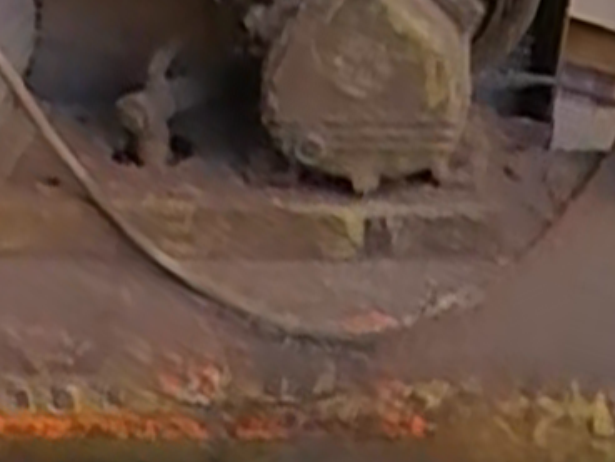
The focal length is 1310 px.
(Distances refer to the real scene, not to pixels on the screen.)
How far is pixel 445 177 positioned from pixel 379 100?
0.09m

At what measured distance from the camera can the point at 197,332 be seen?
3.329ft

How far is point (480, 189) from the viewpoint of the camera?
0.99 meters

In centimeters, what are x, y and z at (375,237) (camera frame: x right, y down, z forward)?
(5.2, 0.5, 98.6)

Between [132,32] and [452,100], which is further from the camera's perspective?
[132,32]

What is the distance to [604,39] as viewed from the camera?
1.16 meters

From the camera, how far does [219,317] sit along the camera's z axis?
1.01 meters

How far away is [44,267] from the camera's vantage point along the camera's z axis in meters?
1.00

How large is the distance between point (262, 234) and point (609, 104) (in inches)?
15.70

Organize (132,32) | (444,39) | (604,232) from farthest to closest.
1. (132,32)
2. (604,232)
3. (444,39)

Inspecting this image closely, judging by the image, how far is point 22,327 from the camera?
1.02 m

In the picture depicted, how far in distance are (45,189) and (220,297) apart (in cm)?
15.6

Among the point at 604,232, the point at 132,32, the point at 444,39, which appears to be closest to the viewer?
the point at 444,39

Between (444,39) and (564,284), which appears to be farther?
(564,284)

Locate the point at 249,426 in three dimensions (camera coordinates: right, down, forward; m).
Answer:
(-0.046, 0.154, 1.047)

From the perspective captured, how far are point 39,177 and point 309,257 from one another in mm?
213

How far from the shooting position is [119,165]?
1.02m

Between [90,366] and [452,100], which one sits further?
[90,366]

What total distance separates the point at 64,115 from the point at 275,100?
9.18 inches

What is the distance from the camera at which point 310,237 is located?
98.7 cm

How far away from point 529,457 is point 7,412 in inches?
16.43

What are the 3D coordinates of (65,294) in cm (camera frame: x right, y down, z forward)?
(-18.4, 4.8, 100.8)

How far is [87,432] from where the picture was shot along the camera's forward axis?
1.06 m
